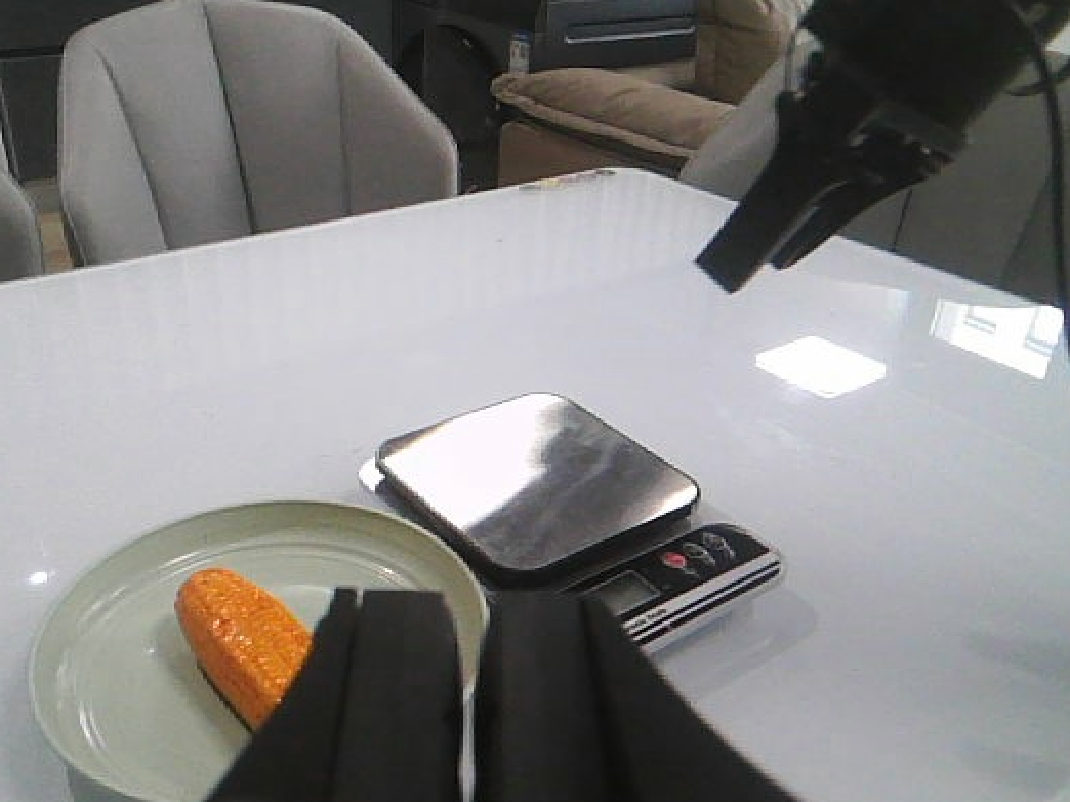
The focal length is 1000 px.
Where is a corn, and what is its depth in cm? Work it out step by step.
Location: (249, 645)
Edges: (204, 672), (277, 599)
Size in the image = √((277 − 204)² + (672 − 599)²) = 103 px
Actual size ≈ 4.1 cm
Depth = focal length × actual size / size in the image = 1000 × 4.1 / 103 = 39.8 cm
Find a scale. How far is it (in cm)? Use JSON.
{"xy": [548, 501], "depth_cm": 51.9}
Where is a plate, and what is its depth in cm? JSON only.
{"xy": [126, 706], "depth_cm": 42.4}
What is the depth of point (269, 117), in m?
1.26
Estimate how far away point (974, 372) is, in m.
0.76
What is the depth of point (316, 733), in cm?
8.5
